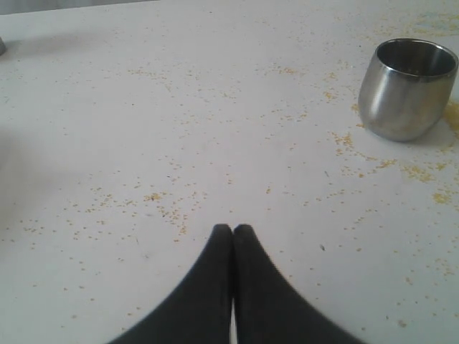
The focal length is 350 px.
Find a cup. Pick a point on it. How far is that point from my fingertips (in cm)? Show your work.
Where the fingertips would meet: at (233, 250), depth ~ 12.0 cm
Cup: at (409, 80), depth ~ 29.1 cm
Ahead = object depth - fingertip depth = 29.1 - 12.0 = 17.1 cm
Right of the fingertips ~ 14.6 cm
Down from the fingertips ~ -9.4 cm
Distance = sqrt(ahead**2 + right**2 + down**2) = sqrt(17.1**2 + 14.6**2 + (-9.4)**2) = 24.4 cm
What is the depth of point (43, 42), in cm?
55.6
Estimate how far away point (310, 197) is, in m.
0.296
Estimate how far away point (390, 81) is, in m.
0.302
